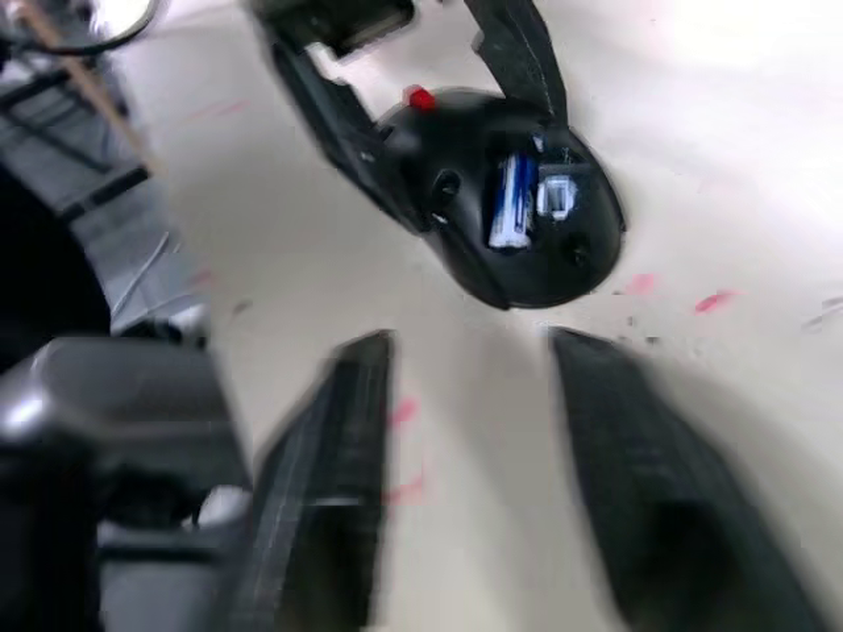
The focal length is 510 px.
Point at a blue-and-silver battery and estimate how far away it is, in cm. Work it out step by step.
Position in the image: (519, 170)
Endpoints: (495, 199), (533, 203)
Span in the image = sqrt((533 - 495)^2 + (203 - 199)^2) = 38 px
Actual span: about 1.1 cm
Distance = focal length * actual span / span in the image = 510 * 1.1 / 38 = 14.8 cm
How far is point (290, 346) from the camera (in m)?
0.166
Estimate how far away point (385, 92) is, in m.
0.238
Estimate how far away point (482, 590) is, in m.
0.115
